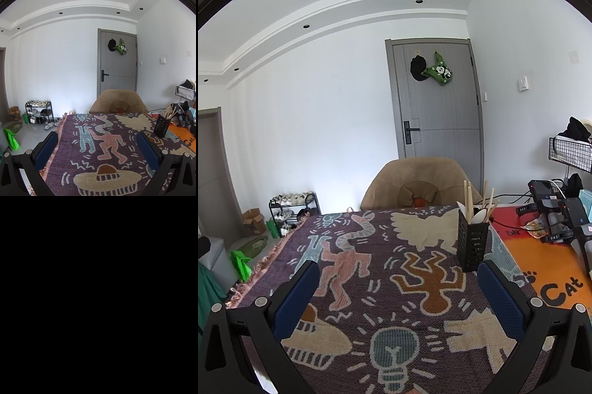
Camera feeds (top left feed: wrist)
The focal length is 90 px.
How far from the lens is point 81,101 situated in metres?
1.935

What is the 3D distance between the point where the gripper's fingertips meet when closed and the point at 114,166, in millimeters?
252

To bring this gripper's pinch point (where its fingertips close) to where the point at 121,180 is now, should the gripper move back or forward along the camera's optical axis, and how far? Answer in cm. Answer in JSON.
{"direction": "forward", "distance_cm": 7.7}

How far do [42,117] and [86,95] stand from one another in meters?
1.097

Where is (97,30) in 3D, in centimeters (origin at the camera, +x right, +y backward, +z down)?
(-1.1, -157.2, -141.2)

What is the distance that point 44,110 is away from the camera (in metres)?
1.740

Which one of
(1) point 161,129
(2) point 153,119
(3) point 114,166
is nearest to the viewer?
(3) point 114,166

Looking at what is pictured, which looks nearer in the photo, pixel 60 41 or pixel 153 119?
pixel 153 119

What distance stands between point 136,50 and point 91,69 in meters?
1.080

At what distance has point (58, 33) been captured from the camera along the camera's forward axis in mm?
1510

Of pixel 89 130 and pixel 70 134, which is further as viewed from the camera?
pixel 89 130

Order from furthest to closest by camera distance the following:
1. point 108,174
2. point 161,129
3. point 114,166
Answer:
point 161,129, point 114,166, point 108,174

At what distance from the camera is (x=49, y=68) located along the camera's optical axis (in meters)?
1.694

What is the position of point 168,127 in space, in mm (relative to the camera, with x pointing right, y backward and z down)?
(515, -499, 198)

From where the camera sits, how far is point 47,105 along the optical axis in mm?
1679

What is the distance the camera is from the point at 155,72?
123.9 cm

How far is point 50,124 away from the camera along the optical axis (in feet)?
5.423

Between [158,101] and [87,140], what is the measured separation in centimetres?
124.7

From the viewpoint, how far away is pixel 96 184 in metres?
0.193

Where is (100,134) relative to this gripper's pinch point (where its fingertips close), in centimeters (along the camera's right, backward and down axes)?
(1.3, -34.1, 14.8)

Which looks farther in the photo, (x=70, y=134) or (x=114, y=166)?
(x=70, y=134)

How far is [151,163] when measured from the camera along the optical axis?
6.2 cm

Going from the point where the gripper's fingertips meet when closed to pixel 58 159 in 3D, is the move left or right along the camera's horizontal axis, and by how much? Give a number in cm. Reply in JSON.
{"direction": "left", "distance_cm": 15.3}

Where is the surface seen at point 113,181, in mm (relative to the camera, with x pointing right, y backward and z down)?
(53, -204, 263)

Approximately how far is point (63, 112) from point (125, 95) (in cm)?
152.7

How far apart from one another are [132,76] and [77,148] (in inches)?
73.48

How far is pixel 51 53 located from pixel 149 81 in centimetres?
197.9
